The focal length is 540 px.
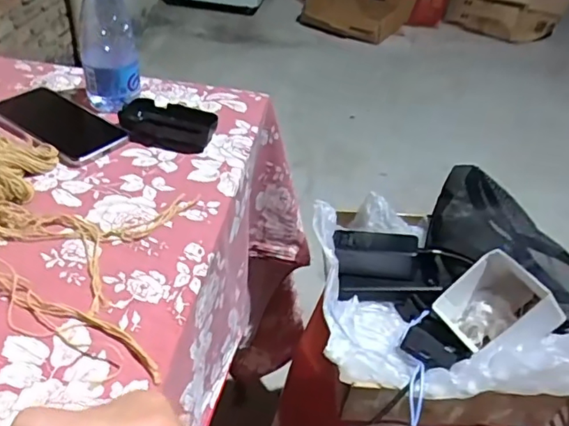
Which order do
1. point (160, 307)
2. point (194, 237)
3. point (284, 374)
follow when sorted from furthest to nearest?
point (284, 374) → point (194, 237) → point (160, 307)

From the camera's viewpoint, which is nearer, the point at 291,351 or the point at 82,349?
the point at 82,349

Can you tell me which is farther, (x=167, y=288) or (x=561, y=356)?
(x=561, y=356)

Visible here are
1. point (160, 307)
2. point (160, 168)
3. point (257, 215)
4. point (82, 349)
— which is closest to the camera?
point (82, 349)

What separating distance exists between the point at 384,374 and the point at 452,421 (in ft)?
0.456

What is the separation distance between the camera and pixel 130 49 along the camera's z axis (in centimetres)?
62.5

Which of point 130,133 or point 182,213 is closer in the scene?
point 182,213

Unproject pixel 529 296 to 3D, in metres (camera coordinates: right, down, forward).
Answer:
(0.320, 0.109, 0.714)

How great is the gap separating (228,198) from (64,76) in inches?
13.76

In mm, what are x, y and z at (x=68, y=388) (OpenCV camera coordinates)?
(-147, 120, 365)

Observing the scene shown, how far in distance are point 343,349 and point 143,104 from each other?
0.378 metres

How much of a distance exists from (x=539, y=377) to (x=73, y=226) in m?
0.503

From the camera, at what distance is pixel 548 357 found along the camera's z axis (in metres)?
0.582

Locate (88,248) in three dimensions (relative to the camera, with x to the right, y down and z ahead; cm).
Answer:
(-17.2, 3.1, 46.6)

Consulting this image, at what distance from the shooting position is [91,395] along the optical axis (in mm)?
363

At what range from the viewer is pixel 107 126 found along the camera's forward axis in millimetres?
628

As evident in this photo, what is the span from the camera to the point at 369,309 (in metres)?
0.799

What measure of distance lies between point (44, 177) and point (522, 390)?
56.8 cm

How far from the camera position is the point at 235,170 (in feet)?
1.893

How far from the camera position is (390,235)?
84.0cm

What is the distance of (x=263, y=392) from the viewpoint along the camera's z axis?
4.138ft

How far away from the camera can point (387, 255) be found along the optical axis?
0.804 metres

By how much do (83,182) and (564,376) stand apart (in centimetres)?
54.5
